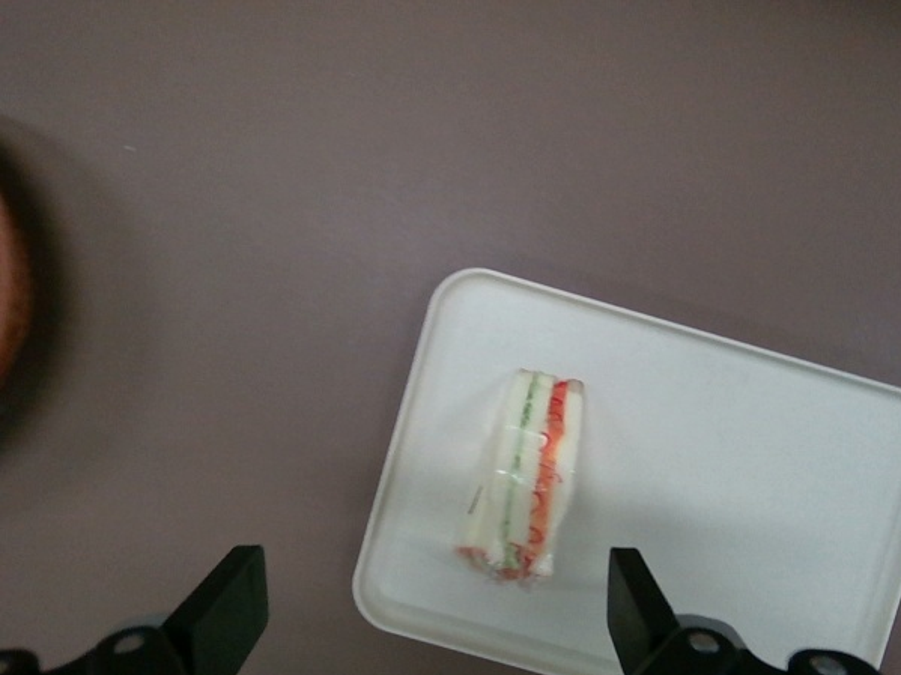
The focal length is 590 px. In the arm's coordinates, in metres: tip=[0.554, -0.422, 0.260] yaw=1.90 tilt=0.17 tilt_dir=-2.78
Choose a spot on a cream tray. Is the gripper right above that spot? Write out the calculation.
Cream tray: pixel (752, 451)
Spot straight below the gripper: (468, 444)
Error right in the image ≈ 0.203 m
Error up in the image ≈ -0.008 m
Image right, in the arm's axes = (cos(yaw), sin(yaw)) = (cos(1.90), sin(1.90)) = (-0.323, 0.946)
Image up, in the arm's axes = (-sin(yaw), cos(yaw)) = (-0.946, -0.323)
Move = error right × image right + error up × image up = 0.203 × (-0.323, 0.946) + (-0.008) × (-0.946, -0.323) = (-0.058, 0.195) m
New position = tip + move = (0.554, -0.422) + (-0.058, 0.195) = (0.496, -0.227) m
Distance to move = √((-0.058)² + 0.195²) = 0.203 m
Lined up (within 0.02 m)? 0.203 ≥ 0.02, so no
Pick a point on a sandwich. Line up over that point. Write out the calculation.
Sandwich: pixel (524, 475)
Spot straight below the gripper: (468, 444)
Error right in the image ≈ 0.035 m
Error up in the image ≈ -0.012 m
Image right, in the arm's axes = (cos(yaw), sin(yaw)) = (cos(1.90), sin(1.90)) = (-0.323, 0.946)
Image up, in the arm's axes = (-sin(yaw), cos(yaw)) = (-0.946, -0.323)
Move = error right × image right + error up × image up = 0.035 × (-0.323, 0.946) + (-0.012) × (-0.946, -0.323) = (0.000, 0.037) m
New position = tip + move = (0.554, -0.422) + (0.000, 0.037) = (0.554, -0.385) m
Distance to move = √(0.000² + 0.037²) = 0.037 m
Already lined up (within 0.02 m)? 0.037 ≥ 0.02, so no
